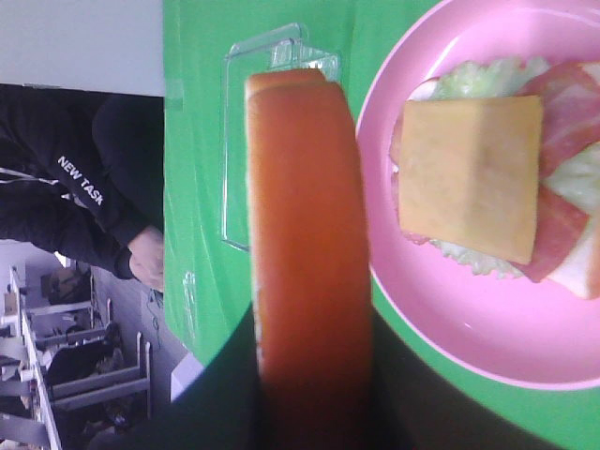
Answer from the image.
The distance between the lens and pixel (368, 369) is 81 millimetres.
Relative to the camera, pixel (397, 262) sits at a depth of 311 millimetres.
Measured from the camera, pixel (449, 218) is 263 millimetres away.
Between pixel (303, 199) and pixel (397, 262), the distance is 251 millimetres.
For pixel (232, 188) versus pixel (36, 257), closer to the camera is pixel (232, 188).
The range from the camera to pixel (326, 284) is 72 millimetres.
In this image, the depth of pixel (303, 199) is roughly 72 millimetres.
